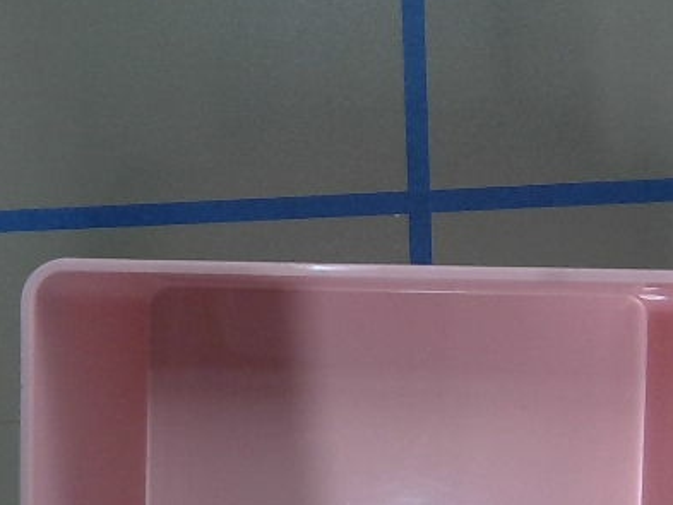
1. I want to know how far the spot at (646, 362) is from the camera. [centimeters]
34.3 centimeters
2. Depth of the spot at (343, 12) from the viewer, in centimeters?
35.8 centimeters
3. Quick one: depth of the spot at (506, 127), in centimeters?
35.2 centimeters
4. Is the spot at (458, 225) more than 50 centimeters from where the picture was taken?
nope
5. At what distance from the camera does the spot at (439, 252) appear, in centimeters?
35.5 centimeters
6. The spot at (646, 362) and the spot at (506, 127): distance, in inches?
4.7 inches
